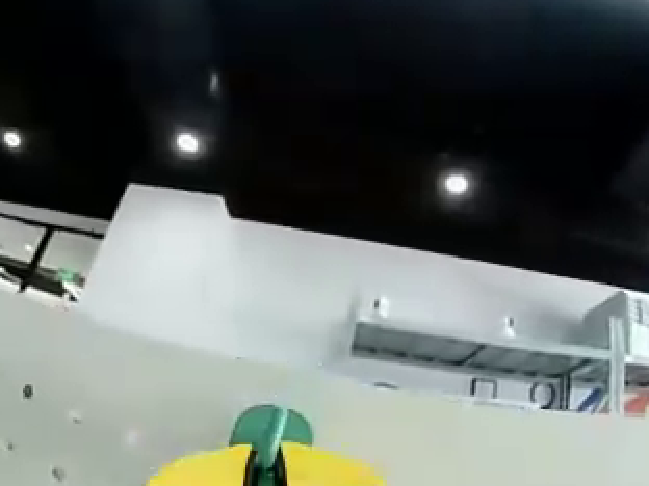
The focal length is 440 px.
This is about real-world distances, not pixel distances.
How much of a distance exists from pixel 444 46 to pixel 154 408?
2.146 meters

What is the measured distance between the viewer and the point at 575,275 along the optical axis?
2.911m

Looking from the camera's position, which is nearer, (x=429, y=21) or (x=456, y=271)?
(x=429, y=21)

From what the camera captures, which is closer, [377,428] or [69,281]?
[377,428]

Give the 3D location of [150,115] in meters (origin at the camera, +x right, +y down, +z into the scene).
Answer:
(-1.071, -0.810, 2.521)

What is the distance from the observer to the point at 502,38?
1.817 metres

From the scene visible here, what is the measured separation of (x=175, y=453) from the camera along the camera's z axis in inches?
5.21

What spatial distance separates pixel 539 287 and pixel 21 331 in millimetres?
3112

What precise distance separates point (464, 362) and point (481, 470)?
2.491m

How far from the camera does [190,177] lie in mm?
2915

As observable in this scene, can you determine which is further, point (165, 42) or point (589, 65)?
point (165, 42)

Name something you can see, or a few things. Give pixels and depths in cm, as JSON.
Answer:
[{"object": "green hook", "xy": [269, 428], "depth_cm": 12.1}]

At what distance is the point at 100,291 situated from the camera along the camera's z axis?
8.101 ft

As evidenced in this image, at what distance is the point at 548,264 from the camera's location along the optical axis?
2.879 m

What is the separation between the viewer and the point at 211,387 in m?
0.145

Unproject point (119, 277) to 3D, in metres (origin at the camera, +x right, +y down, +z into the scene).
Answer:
(-1.275, 0.219, 2.538)

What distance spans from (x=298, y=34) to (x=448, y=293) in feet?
5.928

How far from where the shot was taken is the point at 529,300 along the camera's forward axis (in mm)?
2742
